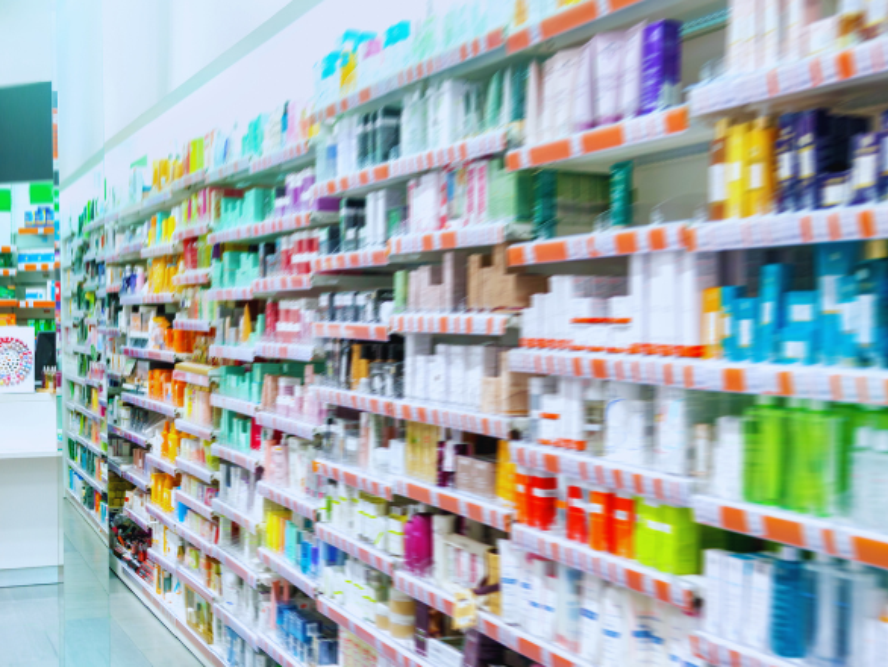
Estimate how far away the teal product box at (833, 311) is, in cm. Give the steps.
Opposite edges: (836, 243), (836, 365)
Real span ~ 26.4 cm
Span in pixels = 365 - 243 = 122 px
Focal length ~ 930 px
Distance = focal length * real span / span in pixels = 930 * 26.4 / 122 = 201.2 cm
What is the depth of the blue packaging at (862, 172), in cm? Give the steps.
Opposite edges: (864, 132), (864, 203)
Real span ~ 14.7 cm
Span in pixels = 203 - 132 = 71 px
Distance = focal length * real span / span in pixels = 930 * 14.7 / 71 = 192.5 cm
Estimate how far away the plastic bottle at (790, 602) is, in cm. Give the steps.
Opposite edges: (794, 547), (789, 657)
Real span ~ 24.3 cm
Span in pixels = sqrt((794 - 789)**2 + (657 - 547)**2) = 110 px
Distance = focal length * real span / span in pixels = 930 * 24.3 / 110 = 205.4 cm
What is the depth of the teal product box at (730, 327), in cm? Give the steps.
Opposite edges: (732, 285), (727, 359)
Real span ~ 17.8 cm
Span in pixels = sqrt((732 - 727)**2 + (359 - 285)**2) = 74 px
Distance = focal length * real span / span in pixels = 930 * 17.8 / 74 = 223.7 cm
